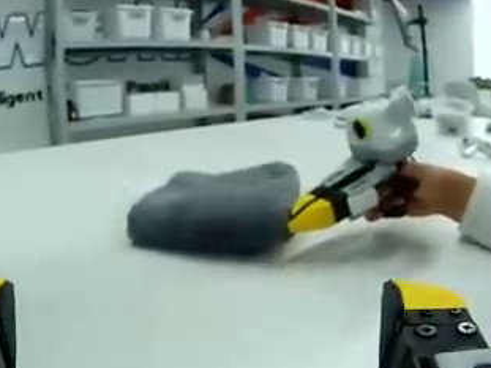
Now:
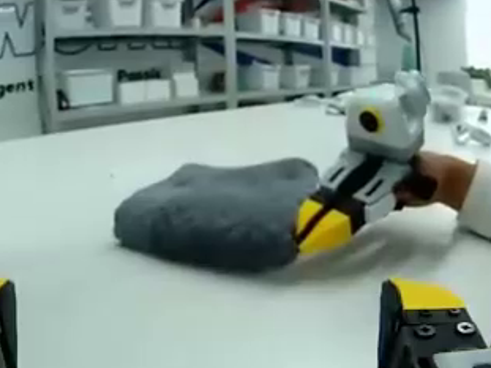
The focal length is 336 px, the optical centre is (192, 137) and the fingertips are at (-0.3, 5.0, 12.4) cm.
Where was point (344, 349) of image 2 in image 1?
[344, 349]
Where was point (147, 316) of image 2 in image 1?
[157, 319]
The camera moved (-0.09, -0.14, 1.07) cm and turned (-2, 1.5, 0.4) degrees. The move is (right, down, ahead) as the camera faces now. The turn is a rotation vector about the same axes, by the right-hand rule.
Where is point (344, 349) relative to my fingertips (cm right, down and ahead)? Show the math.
In image 1: (344, 349)
Lens distortion: too large to triangulate
Depth by eye ≈ 17.7 cm
Right of the camera ≈ 10.4 cm
Down from the camera ≈ 14.5 cm
From the fingertips = (right, down, depth) - fingertips = (10.4, 14.5, 17.7) - (-0.3, 5.0, 12.4) = (10.7, 9.5, 5.3) cm
Between the fingers? no
